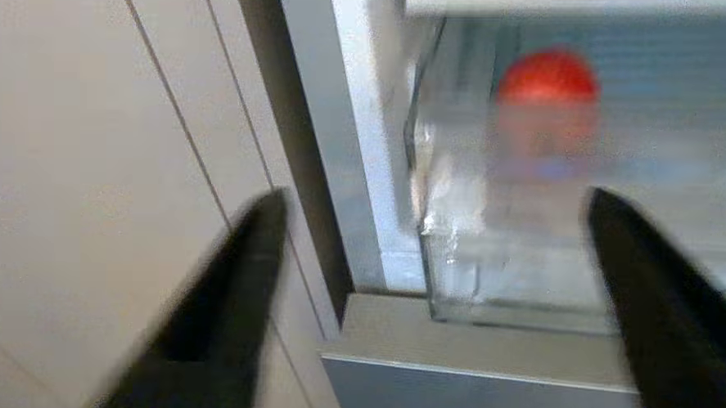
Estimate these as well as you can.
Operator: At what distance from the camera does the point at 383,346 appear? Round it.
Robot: 15 inches
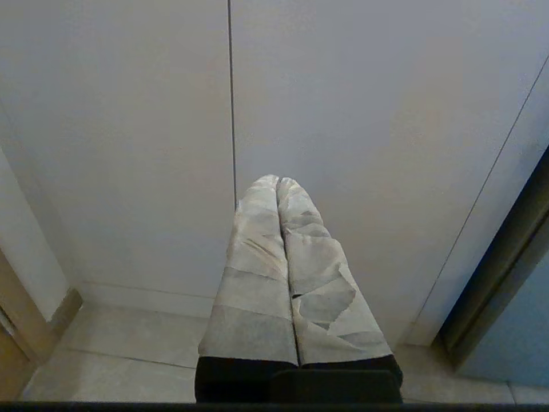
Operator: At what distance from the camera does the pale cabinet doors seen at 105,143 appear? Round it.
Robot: 31 inches
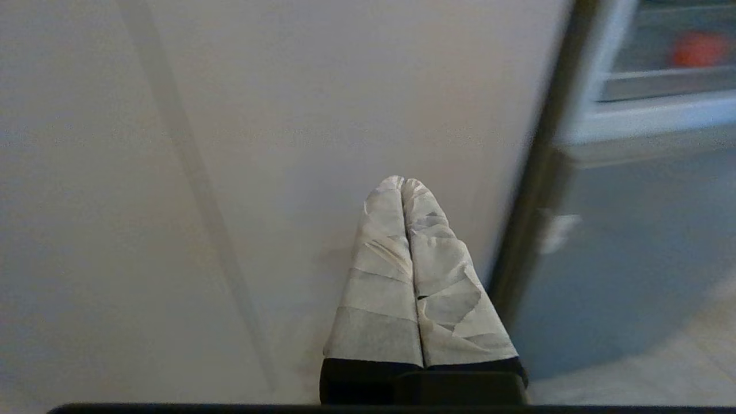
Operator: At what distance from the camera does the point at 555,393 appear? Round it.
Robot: 40 inches
